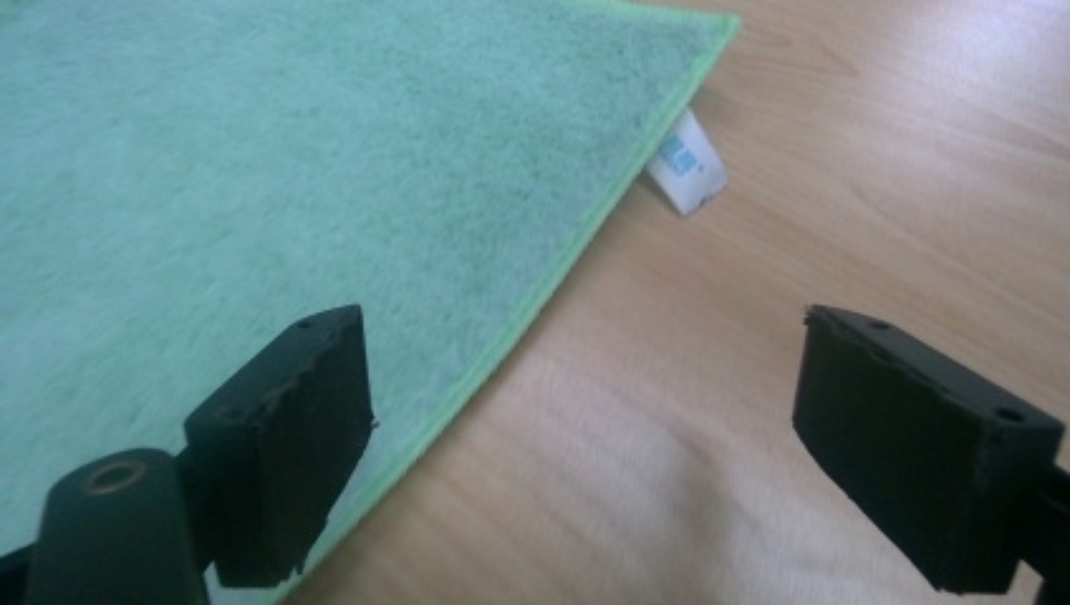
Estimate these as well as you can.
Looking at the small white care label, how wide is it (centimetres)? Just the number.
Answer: 2.1
